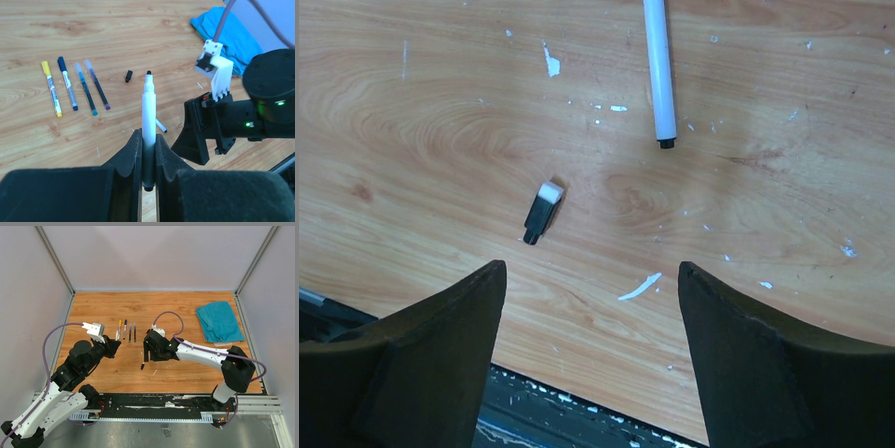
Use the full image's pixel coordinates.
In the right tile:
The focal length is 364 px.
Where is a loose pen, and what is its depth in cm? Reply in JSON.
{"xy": [659, 75], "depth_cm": 16.9}
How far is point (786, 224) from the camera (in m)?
0.185
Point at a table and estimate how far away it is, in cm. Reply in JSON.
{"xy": [411, 112], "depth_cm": 22.4}
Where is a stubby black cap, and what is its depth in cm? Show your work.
Location: (542, 211)
Edge pixels: (531, 207), (555, 217)
Size in pixels = sqrt((555 - 531)**2 + (217 - 207)**2) = 26 px
Real size ~ 1.6 cm
Depth = focal length * real size / size in pixels = 364 * 1.6 / 26 = 22.4 cm
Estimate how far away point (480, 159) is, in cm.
22.2
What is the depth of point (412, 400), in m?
0.074
